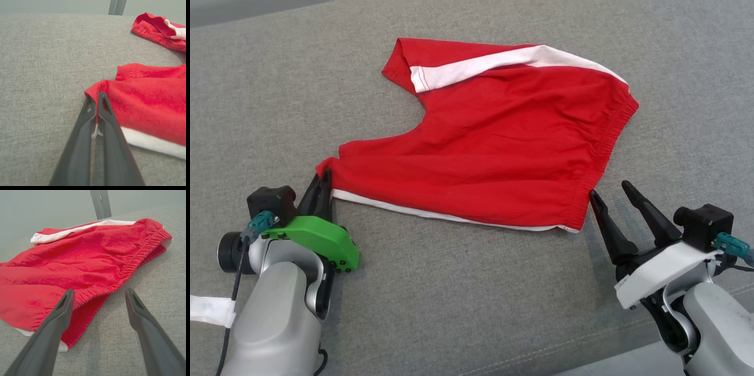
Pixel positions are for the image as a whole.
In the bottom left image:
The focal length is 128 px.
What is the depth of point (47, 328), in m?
0.071
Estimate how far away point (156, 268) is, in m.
0.171
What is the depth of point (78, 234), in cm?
24.6
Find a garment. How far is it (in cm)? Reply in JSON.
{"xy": [74, 267], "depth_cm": 19.6}
